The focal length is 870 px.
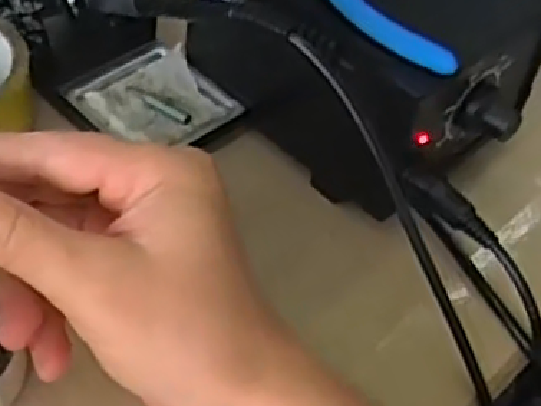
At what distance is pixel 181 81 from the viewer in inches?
18.02

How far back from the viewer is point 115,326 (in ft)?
0.910

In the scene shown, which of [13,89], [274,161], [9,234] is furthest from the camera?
[274,161]

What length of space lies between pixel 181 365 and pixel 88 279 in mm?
43

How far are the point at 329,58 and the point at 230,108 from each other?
75mm

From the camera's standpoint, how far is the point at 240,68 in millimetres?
460

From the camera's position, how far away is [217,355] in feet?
0.932

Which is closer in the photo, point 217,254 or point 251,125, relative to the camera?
point 217,254

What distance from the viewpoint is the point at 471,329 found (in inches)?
16.31

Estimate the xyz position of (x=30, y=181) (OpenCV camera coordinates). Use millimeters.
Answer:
(-85, -8, 301)

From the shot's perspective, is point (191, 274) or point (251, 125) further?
point (251, 125)

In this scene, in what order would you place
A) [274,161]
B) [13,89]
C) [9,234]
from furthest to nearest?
[274,161] → [13,89] → [9,234]

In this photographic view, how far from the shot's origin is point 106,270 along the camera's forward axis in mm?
272

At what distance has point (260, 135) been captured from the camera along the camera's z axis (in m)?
0.454

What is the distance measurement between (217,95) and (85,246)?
193 millimetres

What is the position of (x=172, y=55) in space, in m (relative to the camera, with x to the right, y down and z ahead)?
(-0.052, -0.080, 0.464)

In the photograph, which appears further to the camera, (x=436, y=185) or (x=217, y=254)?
(x=436, y=185)

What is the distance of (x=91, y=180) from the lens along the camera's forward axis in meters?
0.296

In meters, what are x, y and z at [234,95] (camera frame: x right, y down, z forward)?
(-0.019, -0.057, 0.457)

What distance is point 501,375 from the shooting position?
15.86 inches

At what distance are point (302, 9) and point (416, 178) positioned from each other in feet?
0.306

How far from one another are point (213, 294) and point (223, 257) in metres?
0.013

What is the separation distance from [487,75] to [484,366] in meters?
0.132
